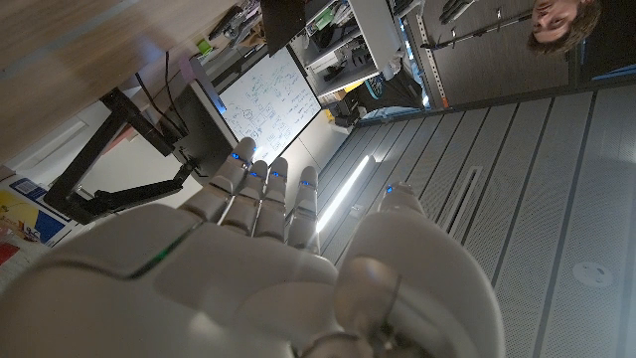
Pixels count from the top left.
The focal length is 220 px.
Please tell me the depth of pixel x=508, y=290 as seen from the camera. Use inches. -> approx. 45.1 inches
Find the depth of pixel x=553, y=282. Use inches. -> approx. 42.0 inches
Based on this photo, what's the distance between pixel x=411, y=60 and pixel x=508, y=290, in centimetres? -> approx. 202.3 centimetres
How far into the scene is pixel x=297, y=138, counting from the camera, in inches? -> approx. 106.3 inches
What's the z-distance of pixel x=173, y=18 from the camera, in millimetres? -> approx. 408 millimetres
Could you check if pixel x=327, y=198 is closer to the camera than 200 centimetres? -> no
